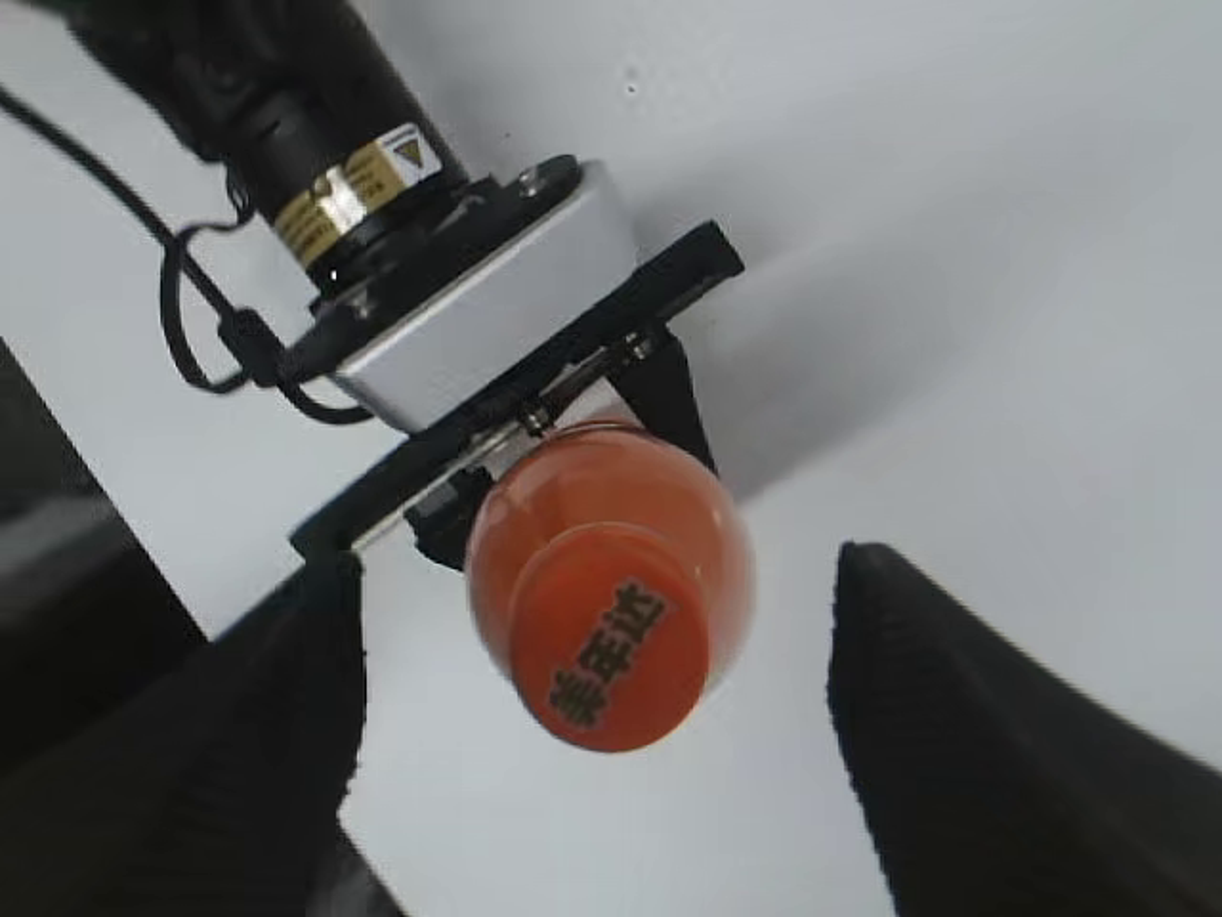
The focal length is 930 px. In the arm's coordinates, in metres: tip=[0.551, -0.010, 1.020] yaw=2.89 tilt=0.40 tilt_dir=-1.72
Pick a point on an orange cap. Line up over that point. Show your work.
Orange cap: at (608, 631)
Spot straight below the gripper: (609, 594)
Offset right in the image: about -0.001 m
Offset up in the image: about -0.005 m
Image right, in the arm's axes = (cos(yaw), sin(yaw)) = (cos(2.89), sin(2.89)) = (-0.969, 0.249)
Image up, in the arm's axes = (-sin(yaw), cos(yaw)) = (-0.249, -0.969)
Move = offset right * image right + offset up * image up = -0.001 * (-0.969, 0.249) + (-0.005) * (-0.249, -0.969) = (0.002, 0.005) m
New position = tip + move = (0.551, -0.010) + (0.002, 0.005) = (0.553, -0.005) m
Distance to move = sqrt(0.002^2 + 0.005^2) = 0.005 m
Lined up already (within 0.02 m)? 0.005 < 0.02, so yes
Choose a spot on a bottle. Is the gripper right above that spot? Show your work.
Bottle: at (608, 549)
Spot straight below the gripper: (609, 594)
Offset right in the image: about -0.001 m
Offset up in the image: about 0.006 m
Image right, in the arm's axes = (cos(yaw), sin(yaw)) = (cos(2.89), sin(2.89)) = (-0.969, 0.249)
Image up, in the arm's axes = (-sin(yaw), cos(yaw)) = (-0.249, -0.969)
Move = offset right * image right + offset up * image up = -0.001 * (-0.969, 0.249) + 0.006 * (-0.249, -0.969) = (-0.001, -0.006) m
New position = tip + move = (0.551, -0.010) + (-0.001, -0.006) = (0.550, -0.016) m
Distance to move = sqrt((-0.001)^2 + (-0.006)^2) = 0.006 m
Lined up (within 0.02 m)? 0.006 < 0.02, so yes
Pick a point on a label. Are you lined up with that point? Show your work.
Label: at (388, 167)
Spot straight below the gripper: (609, 594)
Offset right in the image: about -0.063 m
Offset up in the image: about 0.093 m
Image right, in the arm's axes = (cos(yaw), sin(yaw)) = (cos(2.89), sin(2.89)) = (-0.969, 0.249)
Image up, in the arm's axes = (-sin(yaw), cos(yaw)) = (-0.249, -0.969)
Move = offset right * image right + offset up * image up = -0.063 * (-0.969, 0.249) + 0.093 * (-0.249, -0.969) = (0.038, -0.106) m
New position = tip + move = (0.551, -0.010) + (0.038, -0.106) = (0.589, -0.116) m
Distance to move = sqrt(0.038^2 + (-0.106)^2) = 0.113 m
Lined up (within 0.02 m)? 0.113 >= 0.02, so no
